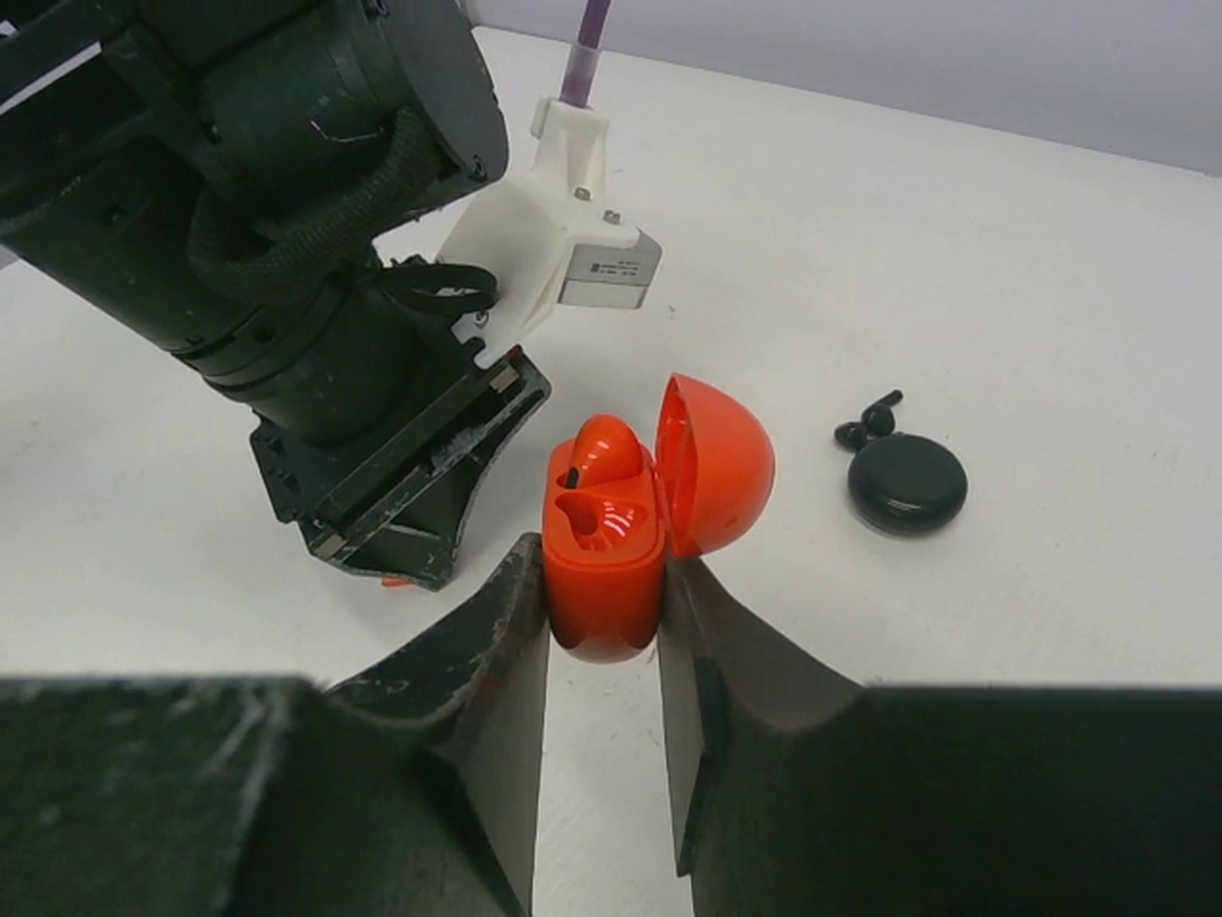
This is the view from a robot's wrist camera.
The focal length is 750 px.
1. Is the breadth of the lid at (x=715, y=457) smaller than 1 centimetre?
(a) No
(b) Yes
a
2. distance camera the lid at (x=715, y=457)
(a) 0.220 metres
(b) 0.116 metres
b
